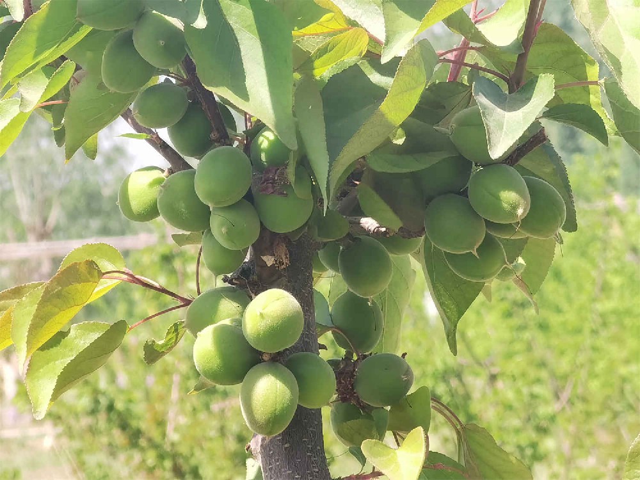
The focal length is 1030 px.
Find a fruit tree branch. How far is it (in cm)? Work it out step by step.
Pixel: (157, 143)
Opposite edges: (123, 112), (187, 169)
Size in pixels = √((187 − 123)² + (169 − 112)²) = 86 px
Physical size ≈ 4.7 cm
Distance = focal length × physical size ÷ size in pixels = 1030 × 4.7 ÷ 86 = 56.3 cm
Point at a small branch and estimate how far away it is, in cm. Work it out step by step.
Pixel: (207, 104)
Opposite edges: (185, 57), (226, 144)
Size in pixels = √((226 − 185)² + (144 − 57)²) = 96 px
Physical size ≈ 5.1 cm
Distance = focal length × physical size ÷ size in pixels = 1030 × 5.1 ÷ 96 = 54.7 cm
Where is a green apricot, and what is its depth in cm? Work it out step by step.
Pixel: (269, 398)
Opposite edges: (265, 435), (272, 362)
Size in pixels = √((272 − 265)² + (435 − 362)²) = 73 px
Physical size ≈ 3.5 cm
Distance = focal length × physical size ÷ size in pixels = 1030 × 3.5 ÷ 73 = 49.4 cm
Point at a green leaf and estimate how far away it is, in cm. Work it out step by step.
Pixel: (388, 109)
Opposite edges: (329, 189), (432, 47)
Size in pixels = √((432 − 329)² + (189 − 47)²) = 175 px
Physical size ≈ 7.7 cm
Distance = focal length × physical size ÷ size in pixels = 1030 × 7.7 ÷ 175 = 45.3 cm
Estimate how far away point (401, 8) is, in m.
0.454
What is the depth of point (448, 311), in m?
0.558
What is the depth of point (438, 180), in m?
0.518
